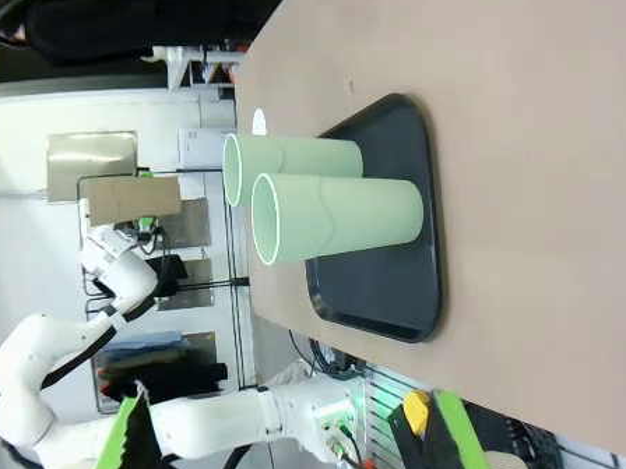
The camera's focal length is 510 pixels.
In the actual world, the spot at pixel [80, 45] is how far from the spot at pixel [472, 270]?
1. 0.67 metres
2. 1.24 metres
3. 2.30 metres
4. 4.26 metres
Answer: 3
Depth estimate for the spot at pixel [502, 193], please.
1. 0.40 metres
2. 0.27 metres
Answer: 1
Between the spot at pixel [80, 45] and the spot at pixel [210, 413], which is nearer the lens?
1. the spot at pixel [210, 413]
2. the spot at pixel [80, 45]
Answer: 1
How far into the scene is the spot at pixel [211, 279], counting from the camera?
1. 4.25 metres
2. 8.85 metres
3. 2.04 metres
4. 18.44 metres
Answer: 1
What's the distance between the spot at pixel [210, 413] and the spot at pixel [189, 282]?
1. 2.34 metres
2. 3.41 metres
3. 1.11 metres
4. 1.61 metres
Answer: 2
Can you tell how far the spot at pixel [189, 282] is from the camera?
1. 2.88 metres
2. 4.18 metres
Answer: 2
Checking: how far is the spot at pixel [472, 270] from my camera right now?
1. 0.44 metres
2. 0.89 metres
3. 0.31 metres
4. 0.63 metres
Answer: 1
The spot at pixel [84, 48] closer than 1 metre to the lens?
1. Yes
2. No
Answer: 2
